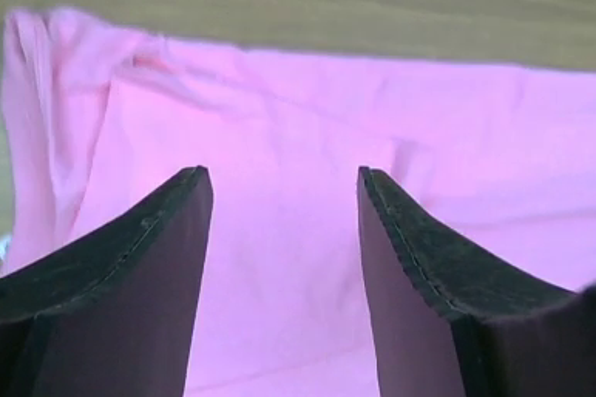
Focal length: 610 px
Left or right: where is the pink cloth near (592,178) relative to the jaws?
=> right
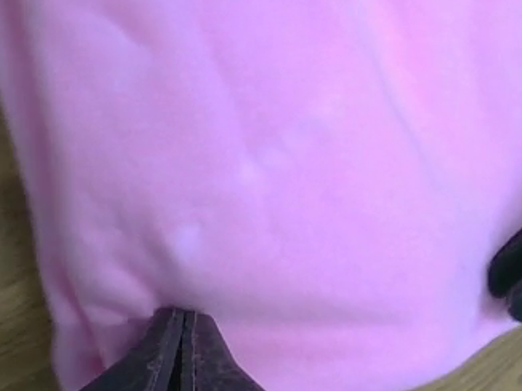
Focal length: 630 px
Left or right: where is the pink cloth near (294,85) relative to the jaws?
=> right
